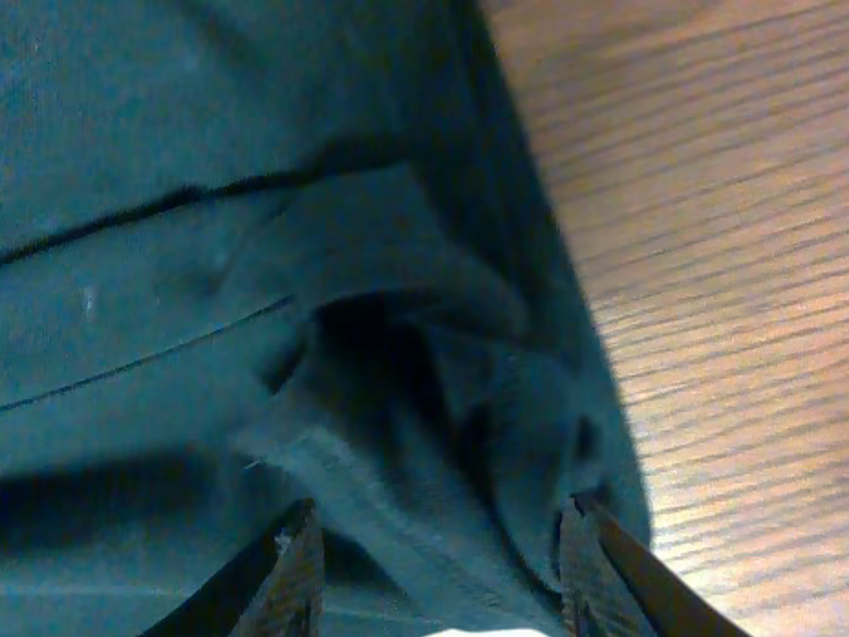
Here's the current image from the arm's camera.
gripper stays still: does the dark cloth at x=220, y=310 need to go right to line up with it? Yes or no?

Yes.

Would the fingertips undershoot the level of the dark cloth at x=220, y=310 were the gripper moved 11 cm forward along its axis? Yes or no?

No.

